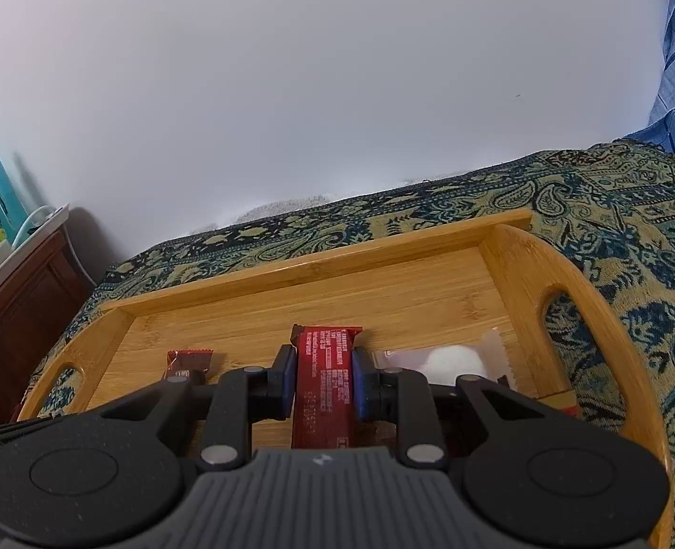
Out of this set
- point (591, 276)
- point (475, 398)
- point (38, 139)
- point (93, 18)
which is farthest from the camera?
point (38, 139)

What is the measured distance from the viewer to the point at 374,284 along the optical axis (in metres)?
0.231

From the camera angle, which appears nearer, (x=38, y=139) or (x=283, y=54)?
(x=283, y=54)

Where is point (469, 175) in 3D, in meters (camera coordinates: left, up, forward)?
(-0.151, 0.112, 0.374)

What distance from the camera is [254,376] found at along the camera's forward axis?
0.098 m

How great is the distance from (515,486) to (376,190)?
42.5 cm

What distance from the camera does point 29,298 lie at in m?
0.353

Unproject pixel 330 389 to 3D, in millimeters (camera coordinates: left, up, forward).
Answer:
(2, -44, 131)

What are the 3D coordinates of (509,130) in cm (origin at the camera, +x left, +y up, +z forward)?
(-22.1, 18.2, 38.7)

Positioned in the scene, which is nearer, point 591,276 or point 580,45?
point 591,276

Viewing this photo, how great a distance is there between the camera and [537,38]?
0.310 meters

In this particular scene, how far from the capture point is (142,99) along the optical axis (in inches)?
14.91

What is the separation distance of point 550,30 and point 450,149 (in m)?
0.220

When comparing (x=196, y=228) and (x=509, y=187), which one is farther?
(x=196, y=228)

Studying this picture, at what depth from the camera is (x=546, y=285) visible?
15.6 cm

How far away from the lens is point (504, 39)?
1.045 ft

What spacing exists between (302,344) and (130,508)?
0.360 feet

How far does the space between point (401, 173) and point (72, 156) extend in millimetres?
508

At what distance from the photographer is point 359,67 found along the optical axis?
35.7 centimetres

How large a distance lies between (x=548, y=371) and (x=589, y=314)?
3.2 cm

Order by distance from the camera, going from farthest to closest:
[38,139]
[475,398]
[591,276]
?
[38,139], [591,276], [475,398]

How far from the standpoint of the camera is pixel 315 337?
0.149 meters

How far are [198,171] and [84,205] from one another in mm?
241
